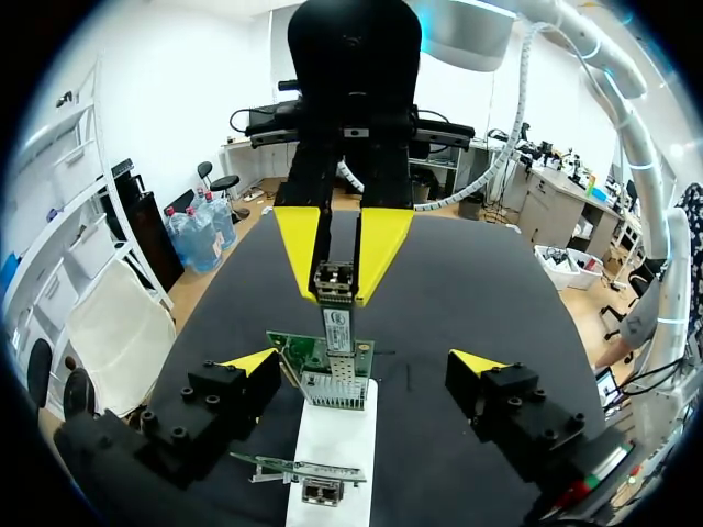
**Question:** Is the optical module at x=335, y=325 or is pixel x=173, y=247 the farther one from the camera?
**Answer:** Pixel x=173, y=247.

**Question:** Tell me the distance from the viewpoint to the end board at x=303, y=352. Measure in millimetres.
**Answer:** 142 mm.

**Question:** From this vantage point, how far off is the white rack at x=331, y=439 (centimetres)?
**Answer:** 18.8 cm.

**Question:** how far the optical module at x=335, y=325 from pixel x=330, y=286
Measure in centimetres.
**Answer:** 2.6 cm.

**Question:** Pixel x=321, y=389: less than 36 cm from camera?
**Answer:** Yes.

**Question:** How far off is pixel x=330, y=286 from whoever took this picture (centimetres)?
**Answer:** 9.0 cm.

